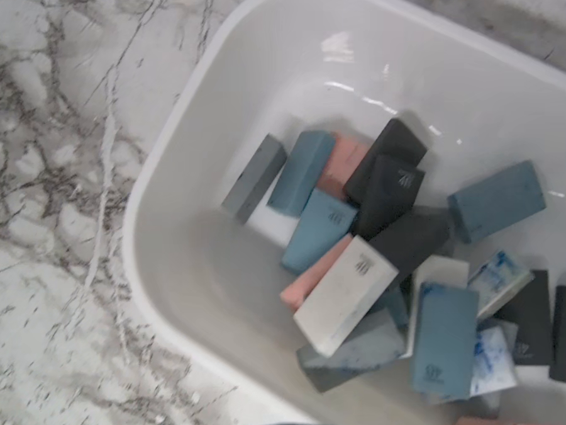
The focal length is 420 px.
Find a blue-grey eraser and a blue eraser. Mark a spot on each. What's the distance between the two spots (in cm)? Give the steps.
Blue-grey eraser: pixel (325, 221), depth ≈ 21.8 cm
Blue eraser: pixel (312, 148), depth ≈ 22.5 cm
Gap in the image plane ≈ 3.7 cm
Depth gap = 22.5 - 21.8 = 0.7 cm
Total distance = sqrt(gap in the image plane^2 + depth gap^2) = sqrt(3.7^2 + 0.7^2) = 3.8 cm
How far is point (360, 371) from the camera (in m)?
0.195
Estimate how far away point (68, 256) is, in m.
0.259
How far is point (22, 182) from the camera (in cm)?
26.9
